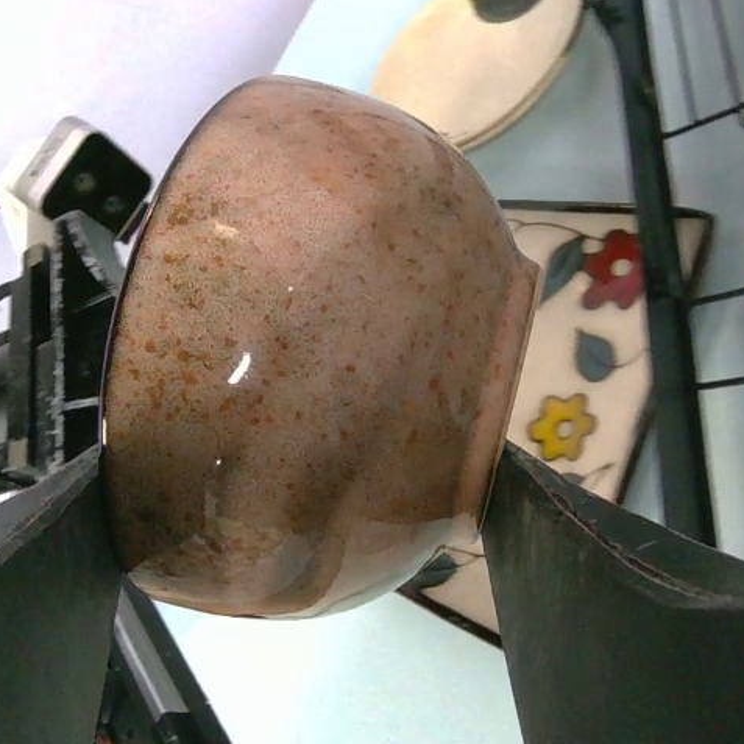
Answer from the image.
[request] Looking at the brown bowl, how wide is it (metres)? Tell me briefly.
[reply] The real width of the brown bowl is roughly 0.071 m.
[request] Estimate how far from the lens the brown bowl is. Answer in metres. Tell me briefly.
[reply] The estimated depth of the brown bowl from the camera is 0.108 m.
